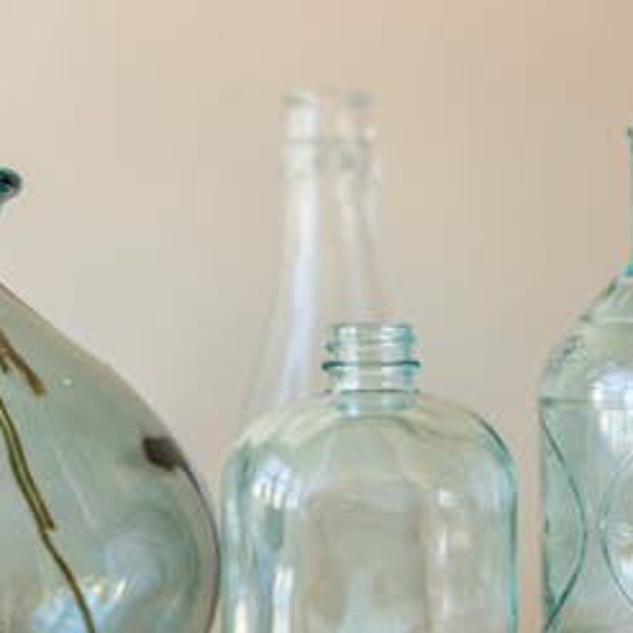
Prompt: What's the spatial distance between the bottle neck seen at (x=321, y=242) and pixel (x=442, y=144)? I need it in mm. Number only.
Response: 87

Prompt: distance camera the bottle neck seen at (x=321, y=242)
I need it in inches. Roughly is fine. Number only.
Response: 45

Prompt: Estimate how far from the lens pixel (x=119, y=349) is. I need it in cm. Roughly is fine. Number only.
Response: 116

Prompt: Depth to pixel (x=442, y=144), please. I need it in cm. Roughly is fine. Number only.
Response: 120

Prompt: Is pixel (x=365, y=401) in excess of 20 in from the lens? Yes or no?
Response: yes

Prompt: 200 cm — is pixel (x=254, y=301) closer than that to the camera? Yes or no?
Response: yes

